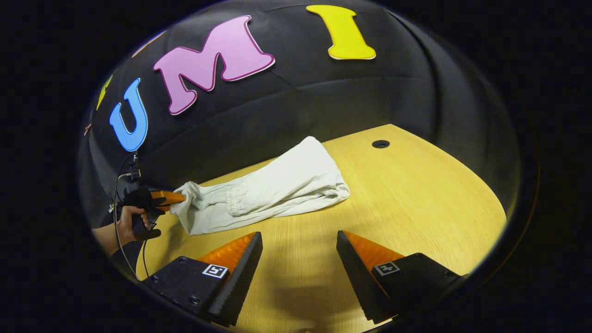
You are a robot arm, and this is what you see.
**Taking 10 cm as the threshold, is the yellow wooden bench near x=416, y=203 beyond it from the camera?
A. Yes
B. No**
A.

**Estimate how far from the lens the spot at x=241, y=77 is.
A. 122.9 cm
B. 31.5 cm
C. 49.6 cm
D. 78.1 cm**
B.

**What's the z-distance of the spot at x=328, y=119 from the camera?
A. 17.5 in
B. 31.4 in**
A.

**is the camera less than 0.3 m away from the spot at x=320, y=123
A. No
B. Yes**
A.

